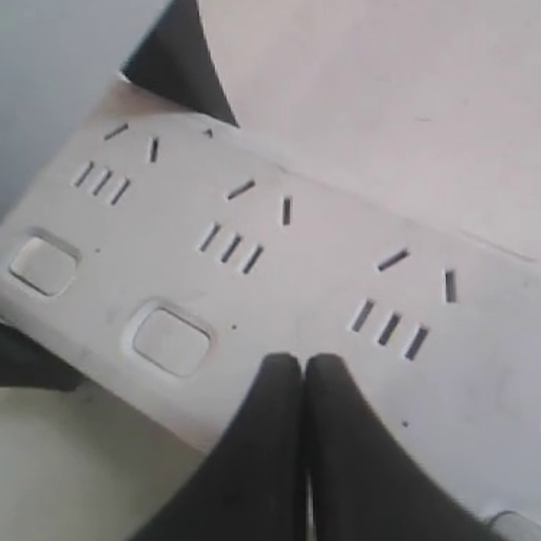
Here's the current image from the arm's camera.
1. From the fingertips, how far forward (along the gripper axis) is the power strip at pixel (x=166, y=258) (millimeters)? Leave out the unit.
41
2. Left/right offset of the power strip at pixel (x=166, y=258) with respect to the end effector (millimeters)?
25 to the left
